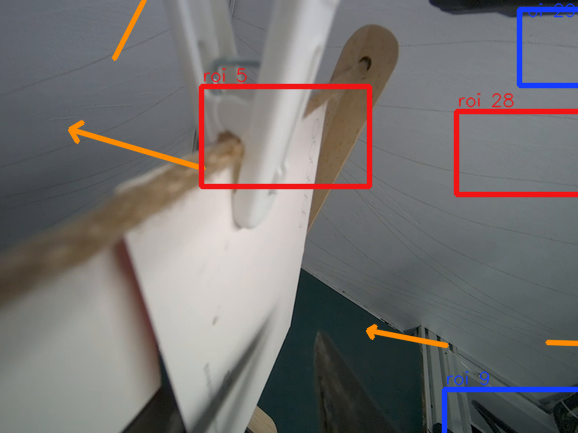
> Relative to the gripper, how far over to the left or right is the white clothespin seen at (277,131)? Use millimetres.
4 mm right.
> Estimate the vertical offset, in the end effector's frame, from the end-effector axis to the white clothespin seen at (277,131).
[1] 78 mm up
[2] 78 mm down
1
